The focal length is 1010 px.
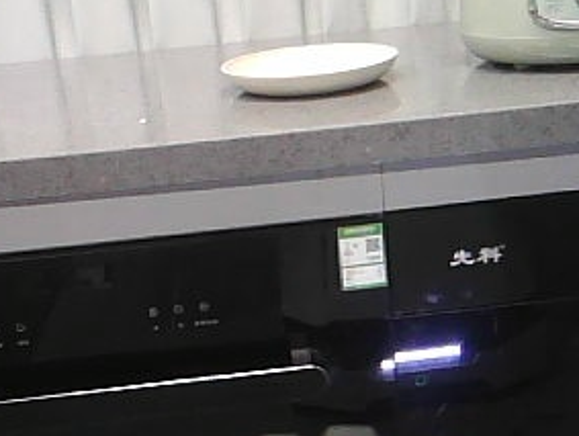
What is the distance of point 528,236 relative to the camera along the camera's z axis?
0.978 m

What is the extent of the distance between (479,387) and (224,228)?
310 mm

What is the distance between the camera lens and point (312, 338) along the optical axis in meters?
1.000

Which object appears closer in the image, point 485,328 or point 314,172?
point 314,172

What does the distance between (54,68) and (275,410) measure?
627 millimetres

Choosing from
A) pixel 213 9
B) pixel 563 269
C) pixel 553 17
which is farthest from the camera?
pixel 213 9

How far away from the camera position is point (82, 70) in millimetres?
1327

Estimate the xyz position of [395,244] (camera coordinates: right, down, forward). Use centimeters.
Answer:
(10.2, 2.6, 97.6)

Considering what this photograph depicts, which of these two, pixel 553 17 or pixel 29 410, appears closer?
pixel 29 410

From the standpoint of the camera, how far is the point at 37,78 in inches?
51.93

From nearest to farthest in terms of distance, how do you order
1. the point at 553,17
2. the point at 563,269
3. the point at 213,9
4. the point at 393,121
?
the point at 393,121 → the point at 563,269 → the point at 553,17 → the point at 213,9

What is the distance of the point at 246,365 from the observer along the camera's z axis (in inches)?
39.49

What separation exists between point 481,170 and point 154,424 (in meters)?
0.404

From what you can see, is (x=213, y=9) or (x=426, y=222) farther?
(x=213, y=9)

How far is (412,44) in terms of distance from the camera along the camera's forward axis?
132.1cm

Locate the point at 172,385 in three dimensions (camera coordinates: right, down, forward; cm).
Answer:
(-11.5, 16.6, 100.0)

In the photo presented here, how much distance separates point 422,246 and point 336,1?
0.630m

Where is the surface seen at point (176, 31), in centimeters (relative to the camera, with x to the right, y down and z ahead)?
(-16.6, -27.3, 151.4)

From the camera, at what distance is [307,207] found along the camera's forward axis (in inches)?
37.47

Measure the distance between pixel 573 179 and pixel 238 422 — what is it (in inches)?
15.90

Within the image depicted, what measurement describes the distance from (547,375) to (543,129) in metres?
0.259

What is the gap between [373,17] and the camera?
1526 millimetres

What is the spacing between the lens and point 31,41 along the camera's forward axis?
151.7cm
